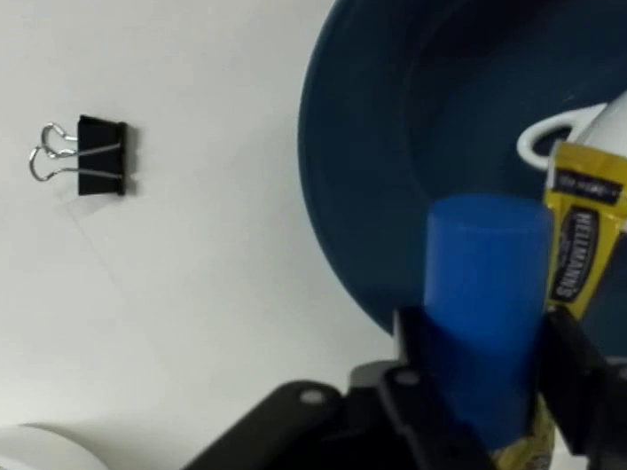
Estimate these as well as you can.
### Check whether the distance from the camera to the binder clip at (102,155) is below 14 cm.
no

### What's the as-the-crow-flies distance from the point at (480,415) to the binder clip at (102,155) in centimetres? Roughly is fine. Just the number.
21

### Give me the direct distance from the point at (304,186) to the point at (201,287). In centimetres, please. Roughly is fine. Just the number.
12

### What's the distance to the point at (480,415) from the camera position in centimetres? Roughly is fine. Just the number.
15

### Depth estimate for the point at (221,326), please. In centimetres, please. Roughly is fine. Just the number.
33

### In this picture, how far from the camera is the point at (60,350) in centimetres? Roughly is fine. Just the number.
35

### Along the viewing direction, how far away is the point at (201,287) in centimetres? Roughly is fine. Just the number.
32

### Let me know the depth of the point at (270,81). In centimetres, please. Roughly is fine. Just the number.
27

